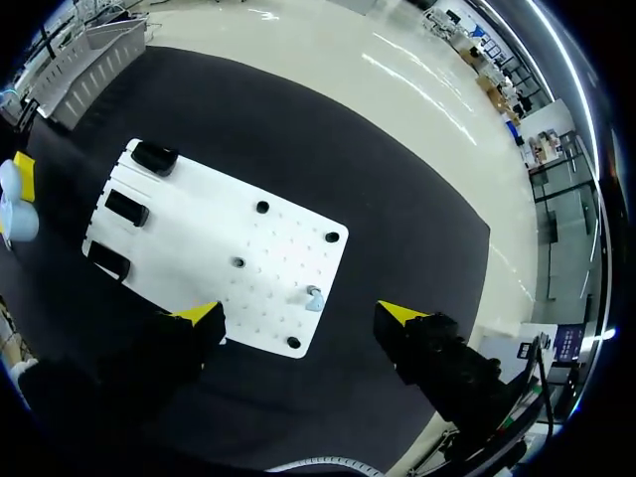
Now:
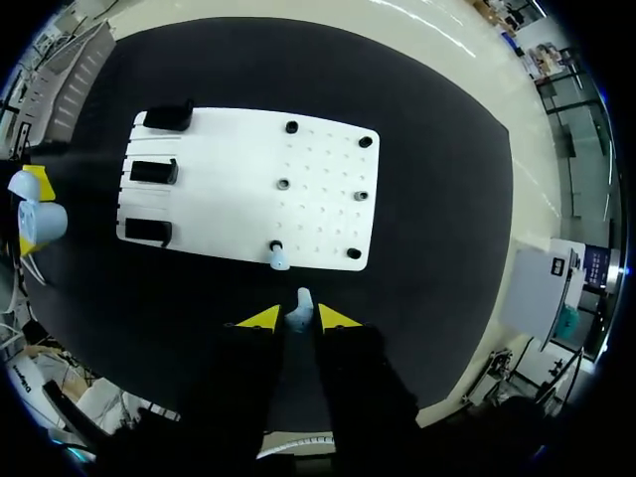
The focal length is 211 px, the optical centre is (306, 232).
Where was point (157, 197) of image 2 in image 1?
[124, 231]
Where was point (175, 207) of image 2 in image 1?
[137, 248]
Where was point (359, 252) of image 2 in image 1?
[299, 343]
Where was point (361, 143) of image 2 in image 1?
[327, 237]
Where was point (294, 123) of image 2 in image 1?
[266, 204]
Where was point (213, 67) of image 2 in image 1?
[212, 116]
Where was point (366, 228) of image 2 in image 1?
[311, 321]
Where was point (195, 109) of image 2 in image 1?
[179, 159]
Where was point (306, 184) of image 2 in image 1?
[261, 267]
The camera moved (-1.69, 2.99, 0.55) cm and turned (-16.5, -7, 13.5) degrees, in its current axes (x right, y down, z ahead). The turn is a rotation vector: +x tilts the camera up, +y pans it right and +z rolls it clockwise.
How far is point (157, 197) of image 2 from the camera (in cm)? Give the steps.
Match in image 1: (124, 231)
Lens distortion: too large to triangulate
Depth by eye ≈ 18.1 cm
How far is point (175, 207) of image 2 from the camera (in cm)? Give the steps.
Match in image 1: (137, 248)
Lens distortion: too large to triangulate
Depth by eye ≈ 18.6 cm
